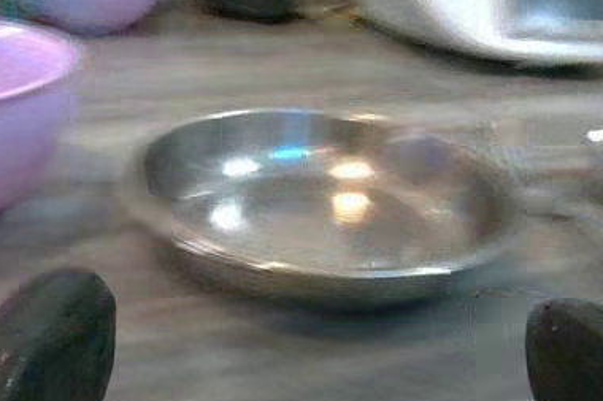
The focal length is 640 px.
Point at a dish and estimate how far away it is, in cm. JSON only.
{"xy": [321, 203], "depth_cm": 29.0}
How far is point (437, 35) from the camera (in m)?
0.541
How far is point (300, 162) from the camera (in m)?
0.303
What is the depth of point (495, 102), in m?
0.478
